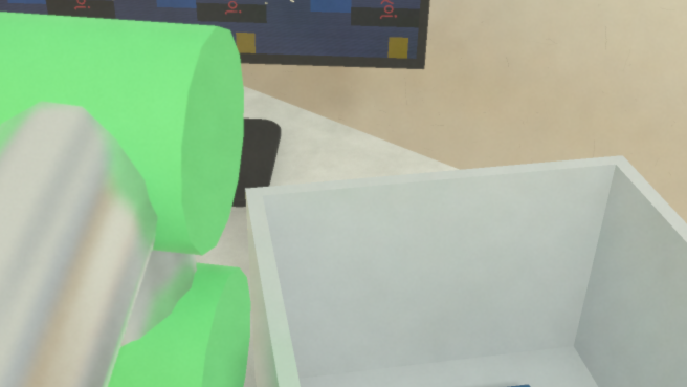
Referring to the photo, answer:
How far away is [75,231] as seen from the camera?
24.2 cm

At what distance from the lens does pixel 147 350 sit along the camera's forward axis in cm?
33.4

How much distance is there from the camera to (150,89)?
10.88 inches

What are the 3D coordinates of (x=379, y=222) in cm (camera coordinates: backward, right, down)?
(-55.3, 2.4, 2.0)

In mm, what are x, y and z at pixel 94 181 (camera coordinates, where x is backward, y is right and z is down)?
(-259, -79, -4)

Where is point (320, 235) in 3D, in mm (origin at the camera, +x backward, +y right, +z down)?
(-549, -15, 28)

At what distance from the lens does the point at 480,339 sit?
0.632 m

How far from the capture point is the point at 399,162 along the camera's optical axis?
34.98 inches

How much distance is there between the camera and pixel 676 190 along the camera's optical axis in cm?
99.3

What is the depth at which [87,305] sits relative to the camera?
23.4 centimetres

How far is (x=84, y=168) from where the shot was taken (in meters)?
0.260

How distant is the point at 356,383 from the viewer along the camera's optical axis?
2.022 ft

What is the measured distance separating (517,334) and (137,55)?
1.431ft

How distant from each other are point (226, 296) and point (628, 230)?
31.1 cm
